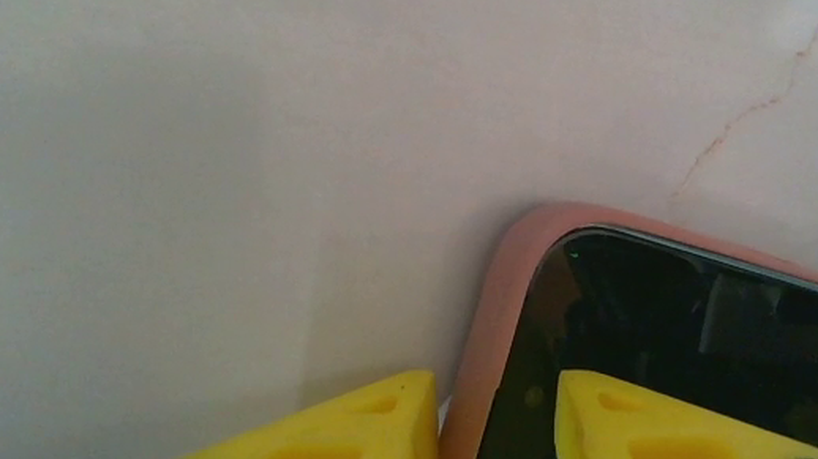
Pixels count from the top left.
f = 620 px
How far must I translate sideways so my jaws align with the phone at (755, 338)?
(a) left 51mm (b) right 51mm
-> (b) right 51mm
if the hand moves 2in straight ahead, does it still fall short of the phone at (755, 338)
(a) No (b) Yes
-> (a) No
